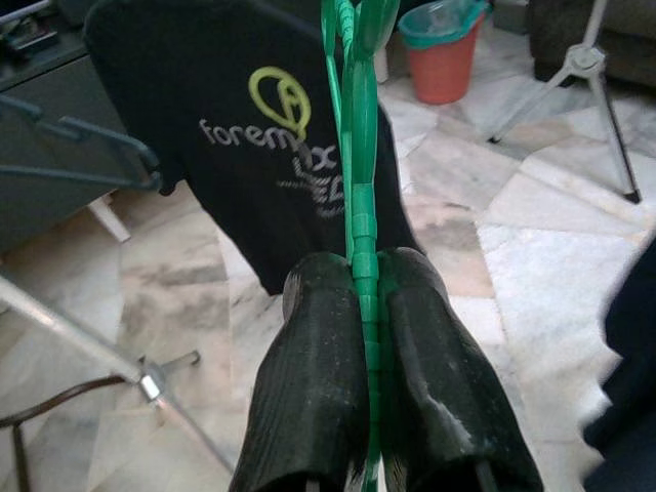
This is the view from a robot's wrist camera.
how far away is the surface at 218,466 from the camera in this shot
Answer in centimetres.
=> 64.0
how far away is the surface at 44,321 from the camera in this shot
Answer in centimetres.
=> 44.2
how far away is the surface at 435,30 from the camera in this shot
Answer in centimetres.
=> 127.8
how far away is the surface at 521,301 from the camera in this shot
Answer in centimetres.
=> 89.8
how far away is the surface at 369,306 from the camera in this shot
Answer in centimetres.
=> 8.2
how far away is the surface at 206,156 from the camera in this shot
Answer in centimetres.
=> 50.7
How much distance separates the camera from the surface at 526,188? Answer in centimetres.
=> 111.3
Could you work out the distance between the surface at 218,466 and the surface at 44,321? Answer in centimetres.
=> 35.5
